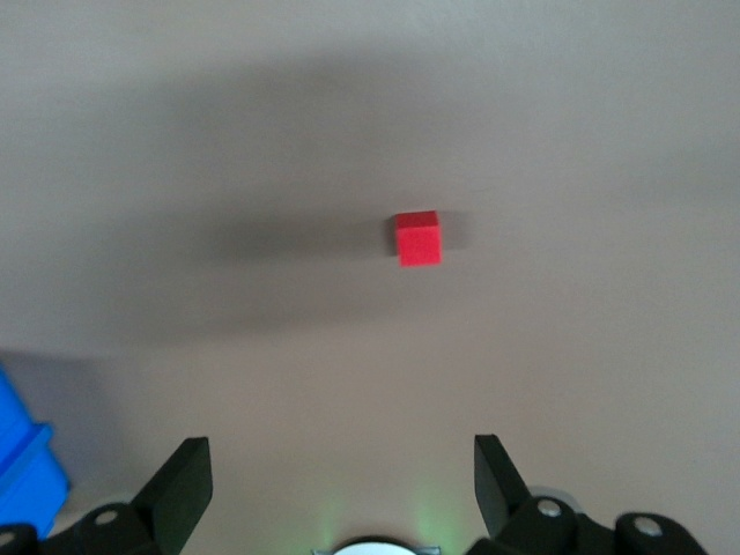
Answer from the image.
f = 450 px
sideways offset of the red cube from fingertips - Right: 5 centimetres
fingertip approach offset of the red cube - 22 centimetres
